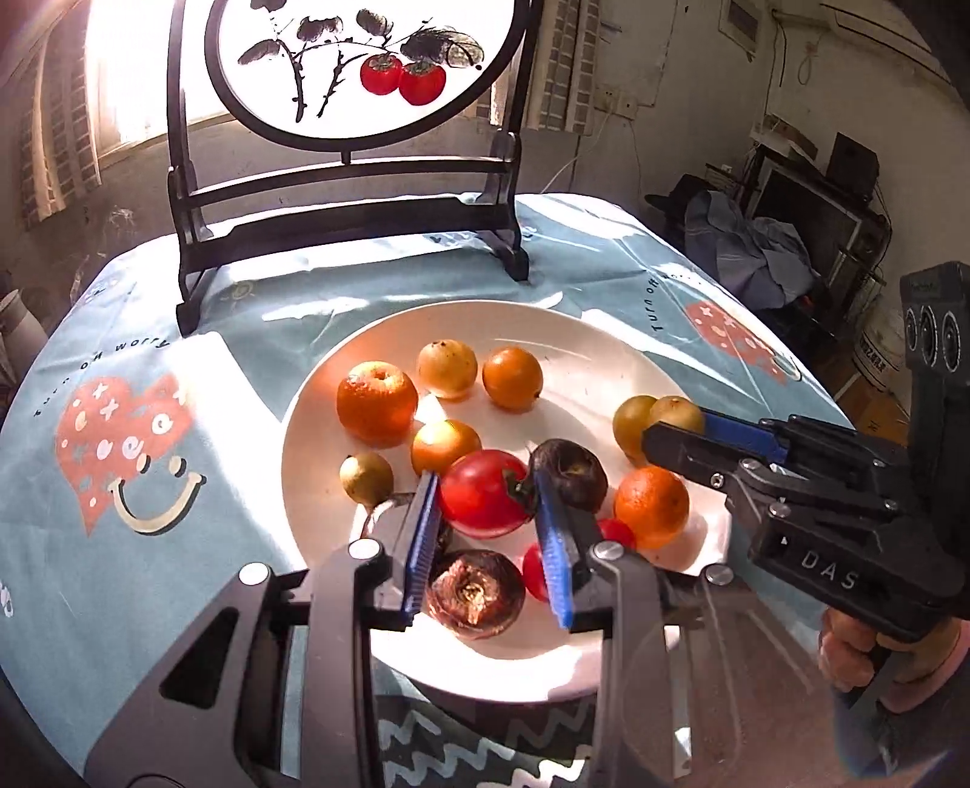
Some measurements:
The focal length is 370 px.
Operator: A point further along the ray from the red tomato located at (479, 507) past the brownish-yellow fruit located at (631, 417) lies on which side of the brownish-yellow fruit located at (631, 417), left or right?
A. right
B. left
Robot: A
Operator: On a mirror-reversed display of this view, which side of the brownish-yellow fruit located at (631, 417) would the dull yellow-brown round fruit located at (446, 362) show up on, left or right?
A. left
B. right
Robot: B
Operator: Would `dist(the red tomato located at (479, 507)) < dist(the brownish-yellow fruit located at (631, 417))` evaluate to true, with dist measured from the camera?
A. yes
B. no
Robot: A
